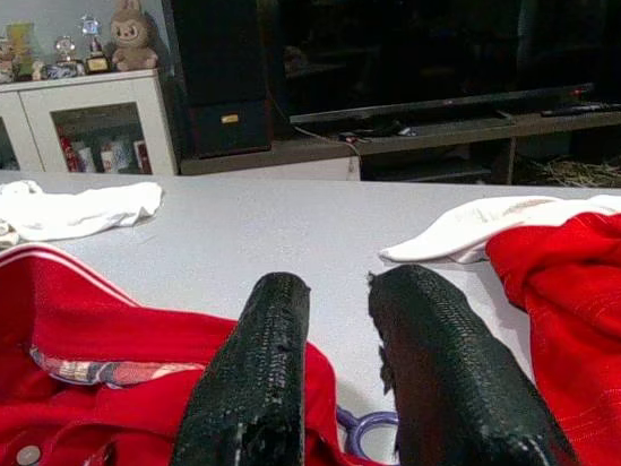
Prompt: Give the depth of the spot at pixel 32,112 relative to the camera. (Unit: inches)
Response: The depth is 48.6 in.

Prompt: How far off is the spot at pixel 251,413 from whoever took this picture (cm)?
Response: About 5.8 cm from the camera.

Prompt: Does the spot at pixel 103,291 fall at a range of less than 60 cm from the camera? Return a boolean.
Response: True

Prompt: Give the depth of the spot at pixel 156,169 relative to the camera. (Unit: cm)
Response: 132.8 cm, roughly.

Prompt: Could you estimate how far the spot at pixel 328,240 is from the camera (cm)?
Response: I'd say 53.3 cm.

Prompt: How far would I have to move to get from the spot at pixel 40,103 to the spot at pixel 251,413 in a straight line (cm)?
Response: Roughly 142.9 cm in a straight line.

